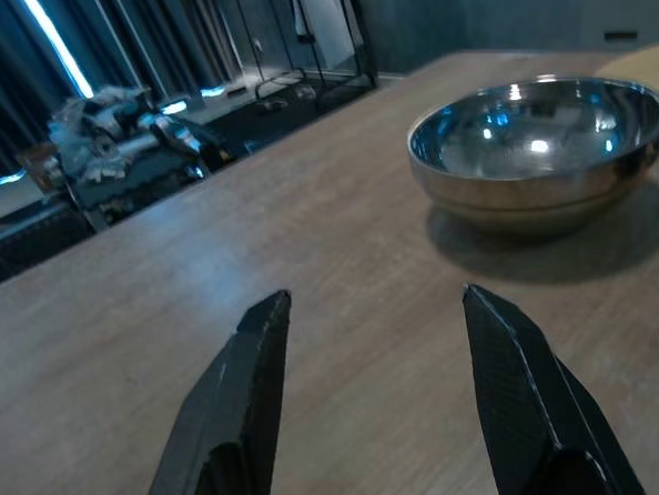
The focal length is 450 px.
[request] How much distance separates the camera from the spot at column 438, row 263? Reply in plain English.
[reply] As far as I can tell, the spot at column 438, row 263 is 312 mm from the camera.
[request] Can you tell how far the bowl seen at column 535, row 152 is from the camera? Reply in plain English.
[reply] The z-distance from the camera to the bowl seen at column 535, row 152 is 321 mm.
[request] What's the spatial distance between the spot at column 194, row 389 and the bowl seen at column 535, row 152? Reply in plain English.
[reply] A string stretched from the spot at column 194, row 389 to the bowl seen at column 535, row 152 would measure 312 mm.
[request] So how far away from us is the spot at column 622, row 83 in this picture? Reply in plain English.
[reply] Along the camera's viewing axis, the spot at column 622, row 83 is 294 mm out.
[request] is the spot at column 487, row 189 further away than 600 mm from cam
[reply] No.
[request] Say the depth of the spot at column 108, row 343. Reply in plain English.
[reply] In this image, the depth of the spot at column 108, row 343 is roughly 331 mm.
